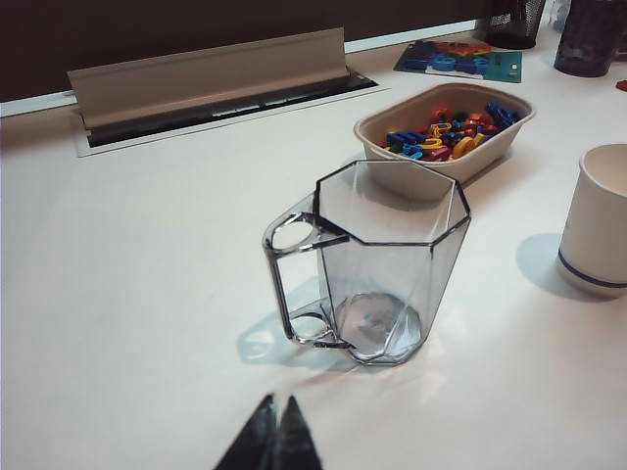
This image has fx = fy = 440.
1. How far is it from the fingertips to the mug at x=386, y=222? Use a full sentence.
From the end effector fingertips to the mug at x=386, y=222 it is 0.188 meters.
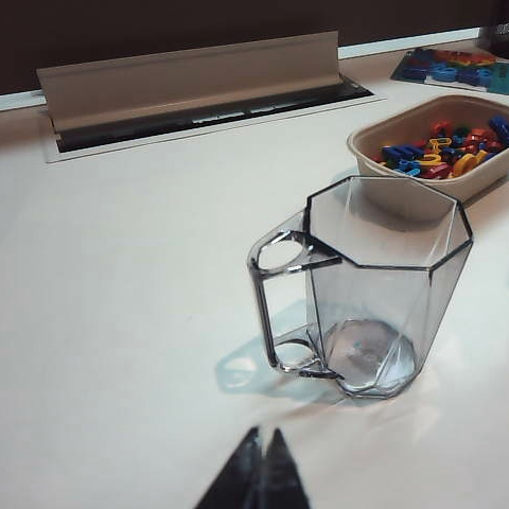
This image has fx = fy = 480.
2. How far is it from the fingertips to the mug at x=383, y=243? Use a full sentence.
From the end effector fingertips to the mug at x=383, y=243 it is 0.189 meters.
